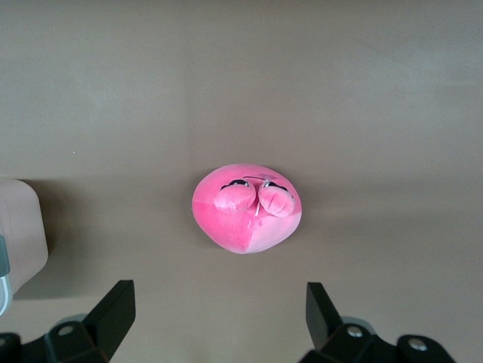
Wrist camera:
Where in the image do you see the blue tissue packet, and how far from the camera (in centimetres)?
not visible
